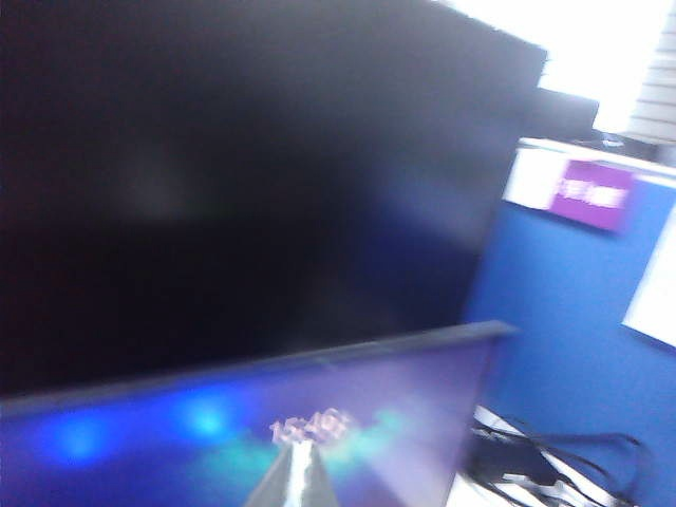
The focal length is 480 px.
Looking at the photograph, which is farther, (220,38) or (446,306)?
(446,306)

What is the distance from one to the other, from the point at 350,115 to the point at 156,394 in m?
0.246

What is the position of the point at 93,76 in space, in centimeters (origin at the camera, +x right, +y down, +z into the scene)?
(-14.2, -10.0, 27.0)

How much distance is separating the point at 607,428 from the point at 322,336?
0.484m

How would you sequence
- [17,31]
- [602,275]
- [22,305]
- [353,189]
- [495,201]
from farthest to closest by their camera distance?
[602,275]
[495,201]
[353,189]
[22,305]
[17,31]

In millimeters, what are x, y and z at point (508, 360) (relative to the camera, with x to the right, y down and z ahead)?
(273, 179, 813)

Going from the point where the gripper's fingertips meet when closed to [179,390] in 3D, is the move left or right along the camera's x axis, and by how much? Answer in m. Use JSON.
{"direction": "left", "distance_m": 0.080}

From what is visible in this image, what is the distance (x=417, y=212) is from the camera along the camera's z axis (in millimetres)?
474

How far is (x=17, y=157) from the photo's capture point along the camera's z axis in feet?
0.867

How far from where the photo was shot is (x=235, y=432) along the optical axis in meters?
0.285

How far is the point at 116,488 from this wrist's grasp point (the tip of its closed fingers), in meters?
0.215

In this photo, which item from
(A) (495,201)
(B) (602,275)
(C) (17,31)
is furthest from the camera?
(B) (602,275)

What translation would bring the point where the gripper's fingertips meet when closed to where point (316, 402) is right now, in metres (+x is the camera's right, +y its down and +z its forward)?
(-0.011, 0.059, 0.218)

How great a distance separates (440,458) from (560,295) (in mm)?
416

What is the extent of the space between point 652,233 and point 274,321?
1.684ft

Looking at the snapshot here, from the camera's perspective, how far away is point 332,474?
0.348 m

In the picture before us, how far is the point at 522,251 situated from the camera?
0.780 meters

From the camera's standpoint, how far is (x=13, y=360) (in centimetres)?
31.0

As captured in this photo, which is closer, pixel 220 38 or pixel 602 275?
pixel 220 38

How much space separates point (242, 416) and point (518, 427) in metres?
0.655

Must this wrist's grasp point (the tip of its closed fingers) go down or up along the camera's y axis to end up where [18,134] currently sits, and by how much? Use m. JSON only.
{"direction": "up", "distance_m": 0.103}

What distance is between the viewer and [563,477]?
0.616m

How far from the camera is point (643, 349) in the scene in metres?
0.648

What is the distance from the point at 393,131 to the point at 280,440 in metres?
0.261

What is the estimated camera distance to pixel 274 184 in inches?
14.35

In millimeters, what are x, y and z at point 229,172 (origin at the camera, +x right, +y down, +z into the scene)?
(-83, -58, 340)
